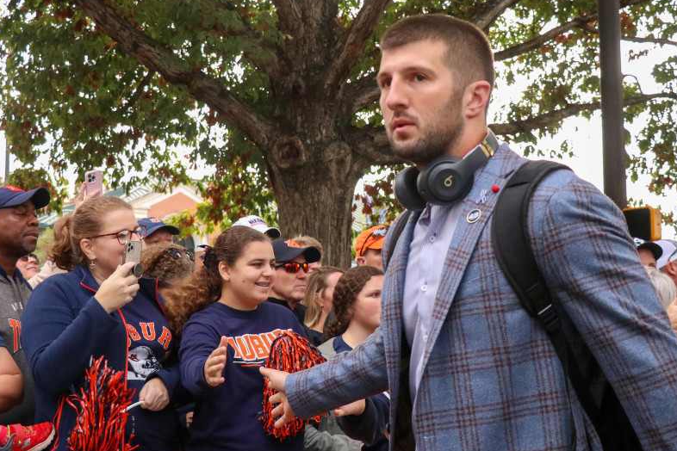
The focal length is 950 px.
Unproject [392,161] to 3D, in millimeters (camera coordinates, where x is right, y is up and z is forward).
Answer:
(698, 833, 12311)

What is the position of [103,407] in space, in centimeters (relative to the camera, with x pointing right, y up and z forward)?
(-86, -66, 348)

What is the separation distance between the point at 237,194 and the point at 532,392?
1335 centimetres

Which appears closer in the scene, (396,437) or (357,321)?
(396,437)

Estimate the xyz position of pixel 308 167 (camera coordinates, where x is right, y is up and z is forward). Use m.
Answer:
(-0.35, 0.69, 11.34)

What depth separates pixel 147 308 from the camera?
447 centimetres

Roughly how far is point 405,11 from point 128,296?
10.4 metres

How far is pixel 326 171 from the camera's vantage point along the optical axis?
1134 centimetres

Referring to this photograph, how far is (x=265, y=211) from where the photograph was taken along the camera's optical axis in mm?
15319

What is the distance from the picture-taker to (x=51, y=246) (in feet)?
15.0

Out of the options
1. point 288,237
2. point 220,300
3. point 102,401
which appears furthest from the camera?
point 288,237

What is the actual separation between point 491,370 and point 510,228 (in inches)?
12.7

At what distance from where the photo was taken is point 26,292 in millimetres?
5437

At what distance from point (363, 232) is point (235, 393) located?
362cm

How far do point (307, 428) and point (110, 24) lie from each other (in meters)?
7.48

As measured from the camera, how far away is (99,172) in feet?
17.7

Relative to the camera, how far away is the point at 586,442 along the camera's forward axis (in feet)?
6.99

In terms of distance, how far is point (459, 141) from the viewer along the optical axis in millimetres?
2407

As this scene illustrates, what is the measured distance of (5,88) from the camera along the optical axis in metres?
13.7

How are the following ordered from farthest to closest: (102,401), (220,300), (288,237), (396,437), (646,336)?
(288,237), (220,300), (102,401), (396,437), (646,336)

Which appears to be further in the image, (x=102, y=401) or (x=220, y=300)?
(x=220, y=300)

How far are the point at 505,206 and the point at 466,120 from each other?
12.5 inches

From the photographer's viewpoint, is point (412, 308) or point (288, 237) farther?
point (288, 237)
